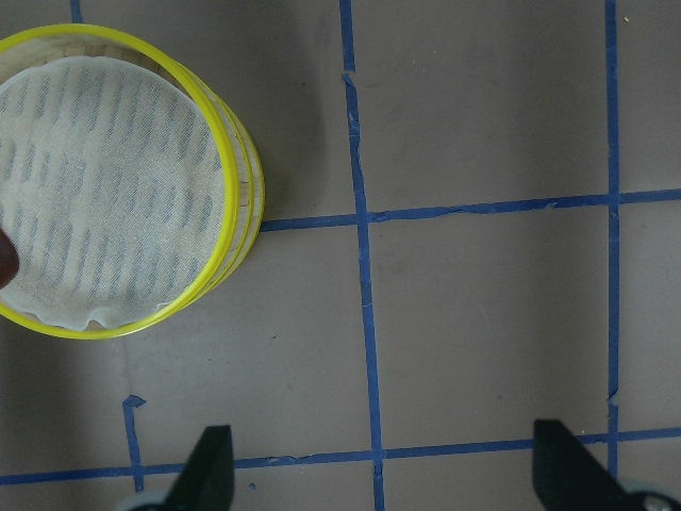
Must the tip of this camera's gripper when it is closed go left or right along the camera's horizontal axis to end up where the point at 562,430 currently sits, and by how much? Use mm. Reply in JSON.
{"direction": "right", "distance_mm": 49}

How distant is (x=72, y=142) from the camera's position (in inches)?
14.64

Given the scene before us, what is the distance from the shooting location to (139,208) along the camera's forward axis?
0.379 metres

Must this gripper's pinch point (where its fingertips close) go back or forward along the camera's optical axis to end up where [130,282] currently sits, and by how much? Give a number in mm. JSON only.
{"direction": "forward", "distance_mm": 227}

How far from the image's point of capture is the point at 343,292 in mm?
474

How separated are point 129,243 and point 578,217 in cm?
39.4

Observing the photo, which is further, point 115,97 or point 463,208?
point 463,208

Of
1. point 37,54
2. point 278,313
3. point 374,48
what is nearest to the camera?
point 37,54

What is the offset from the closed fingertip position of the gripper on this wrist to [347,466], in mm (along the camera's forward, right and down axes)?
(338, -7, 155)

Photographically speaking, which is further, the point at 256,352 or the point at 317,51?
the point at 256,352

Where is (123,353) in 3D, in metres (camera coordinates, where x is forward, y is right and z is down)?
(0.486, -0.215, 0.097)

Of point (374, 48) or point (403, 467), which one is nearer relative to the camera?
point (374, 48)

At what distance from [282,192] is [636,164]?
32.8 centimetres

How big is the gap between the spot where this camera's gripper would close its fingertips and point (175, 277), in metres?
0.269

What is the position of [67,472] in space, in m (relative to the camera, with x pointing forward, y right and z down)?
(0.503, -0.281, 0.221)

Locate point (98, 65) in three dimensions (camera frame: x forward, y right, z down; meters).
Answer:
(0.358, -0.177, -0.138)

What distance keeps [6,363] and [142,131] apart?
0.970 feet

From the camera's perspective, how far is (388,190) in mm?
461

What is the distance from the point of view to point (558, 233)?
465 mm

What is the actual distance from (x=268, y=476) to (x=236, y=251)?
9.94 inches

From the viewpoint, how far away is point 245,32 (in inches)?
17.44

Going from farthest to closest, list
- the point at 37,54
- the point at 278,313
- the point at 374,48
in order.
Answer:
the point at 278,313, the point at 374,48, the point at 37,54

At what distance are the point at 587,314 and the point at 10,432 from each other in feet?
1.924

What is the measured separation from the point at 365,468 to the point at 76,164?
1.256 ft

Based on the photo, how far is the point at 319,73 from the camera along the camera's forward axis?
447 millimetres

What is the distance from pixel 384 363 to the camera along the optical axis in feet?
1.586

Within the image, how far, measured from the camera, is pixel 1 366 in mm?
489
